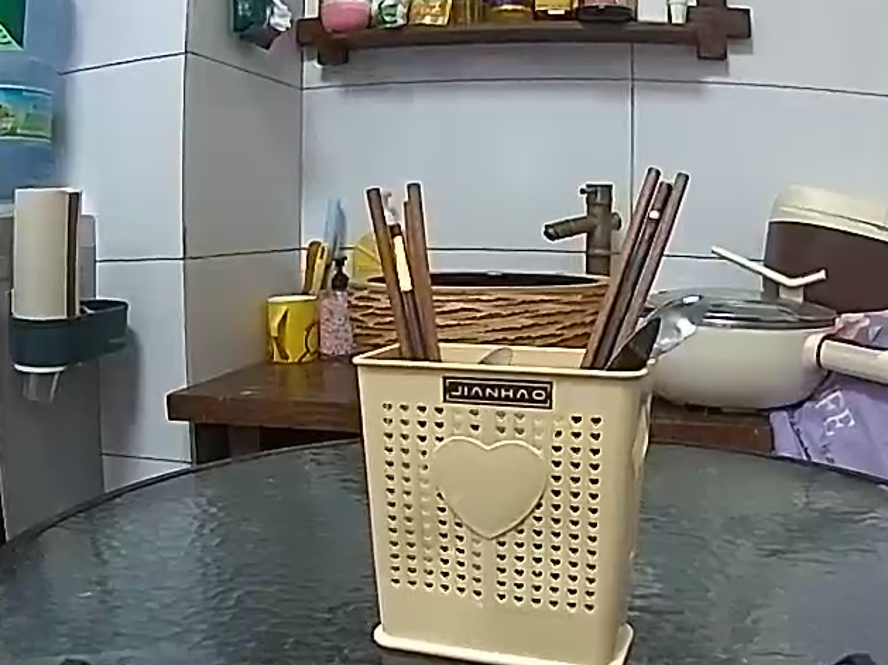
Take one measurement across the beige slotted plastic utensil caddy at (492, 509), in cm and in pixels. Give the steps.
Real size: about 13.5 cm
Edge pixels: (369, 504), (637, 516)
Size in the image = sqrt((637 - 369)^2 + (516 - 504)^2) = 268 px
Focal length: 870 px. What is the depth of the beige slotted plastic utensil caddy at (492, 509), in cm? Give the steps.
Depth = focal length * real size / size in the image = 870 * 13.5 / 268 = 43.8 cm
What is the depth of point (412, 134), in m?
1.48
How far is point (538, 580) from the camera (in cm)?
42.2
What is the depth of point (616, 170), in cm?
141.6
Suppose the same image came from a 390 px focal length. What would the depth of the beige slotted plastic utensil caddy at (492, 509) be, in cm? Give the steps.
Depth = focal length * real size / size in the image = 390 * 13.5 / 268 = 19.6 cm
